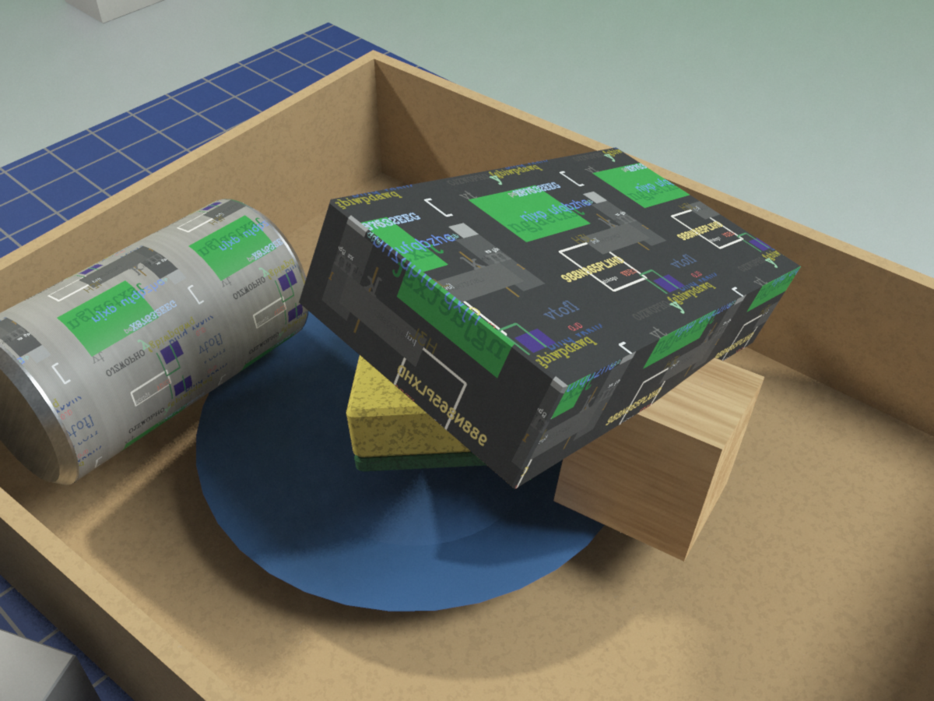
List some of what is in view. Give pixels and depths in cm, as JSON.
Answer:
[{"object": "box", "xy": [539, 297], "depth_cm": 28.6}, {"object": "can", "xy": [143, 336], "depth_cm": 35.5}]

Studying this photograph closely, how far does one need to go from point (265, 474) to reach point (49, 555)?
111mm

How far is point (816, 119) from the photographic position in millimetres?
2180

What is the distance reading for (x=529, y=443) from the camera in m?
0.265

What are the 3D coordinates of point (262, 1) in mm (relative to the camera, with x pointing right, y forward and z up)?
(-540, 2593, 923)

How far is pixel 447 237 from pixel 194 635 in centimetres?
17.9

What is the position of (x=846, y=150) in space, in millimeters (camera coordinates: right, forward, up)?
(809, 2091, 426)

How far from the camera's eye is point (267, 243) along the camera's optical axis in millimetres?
394

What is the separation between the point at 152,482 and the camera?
410 millimetres

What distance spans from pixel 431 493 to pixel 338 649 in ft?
0.245

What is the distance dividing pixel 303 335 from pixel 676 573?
19.5cm

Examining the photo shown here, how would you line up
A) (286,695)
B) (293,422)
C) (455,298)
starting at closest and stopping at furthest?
1. (455,298)
2. (286,695)
3. (293,422)

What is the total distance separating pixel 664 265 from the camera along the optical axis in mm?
336

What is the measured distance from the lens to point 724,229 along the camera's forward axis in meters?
0.385

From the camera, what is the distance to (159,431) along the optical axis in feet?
1.411

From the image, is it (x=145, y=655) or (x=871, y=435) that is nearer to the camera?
(x=145, y=655)

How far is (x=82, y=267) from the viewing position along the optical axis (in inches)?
16.89

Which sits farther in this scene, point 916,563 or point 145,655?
point 916,563
